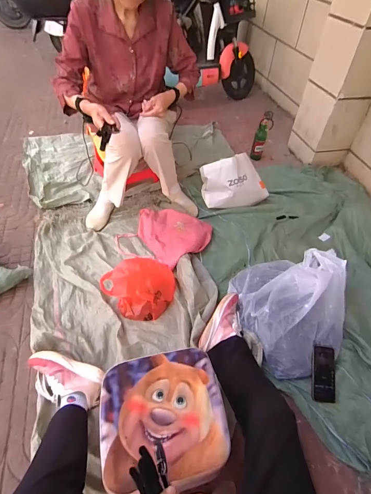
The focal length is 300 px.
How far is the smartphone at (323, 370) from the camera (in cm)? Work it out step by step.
Opposite edges: (323, 346), (323, 402)
True size across the view ≈ 18.0 cm
Size in the image = 402 - 346 = 56 px
Distance = focal length · true size / size in the image = 300 · 18.0 / 56 = 96.4 cm
